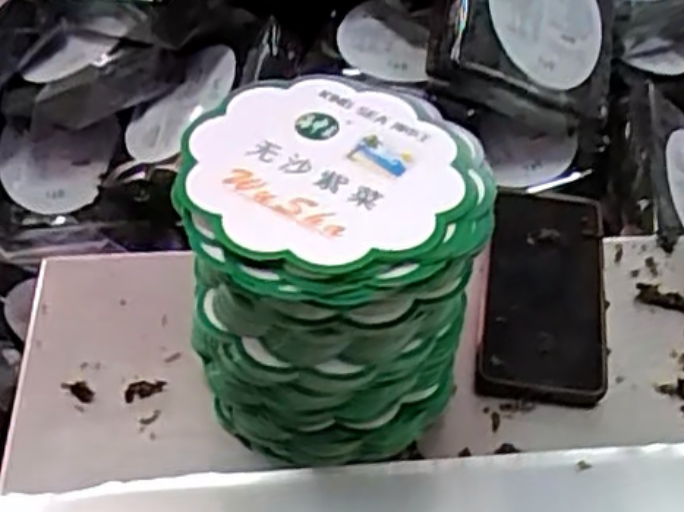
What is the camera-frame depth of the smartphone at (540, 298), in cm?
58.5
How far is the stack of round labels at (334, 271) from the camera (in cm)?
47.9
